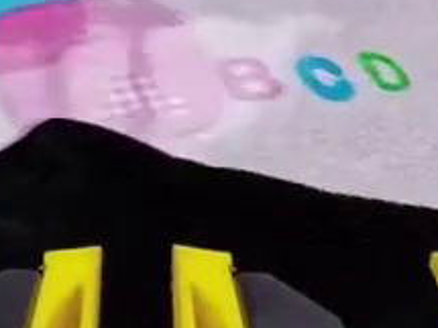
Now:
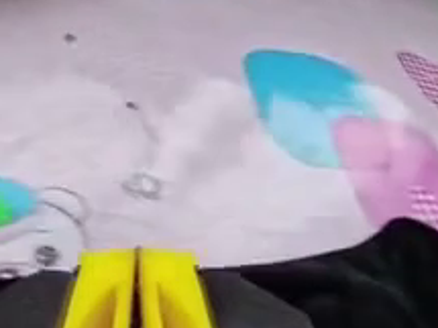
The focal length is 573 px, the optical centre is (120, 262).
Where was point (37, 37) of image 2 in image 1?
out of view
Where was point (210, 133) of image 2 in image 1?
out of view
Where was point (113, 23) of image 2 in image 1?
out of view
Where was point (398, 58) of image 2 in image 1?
out of view
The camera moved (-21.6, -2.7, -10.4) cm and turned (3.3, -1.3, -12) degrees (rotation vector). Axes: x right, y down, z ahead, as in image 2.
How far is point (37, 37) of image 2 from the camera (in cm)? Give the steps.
Same point in image 1: out of view, so can't triangulate
Estimated depth ≈ 39.7 cm
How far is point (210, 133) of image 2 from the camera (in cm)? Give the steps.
Same point in image 1: out of view, so can't triangulate
Estimated depth ≈ 39.4 cm
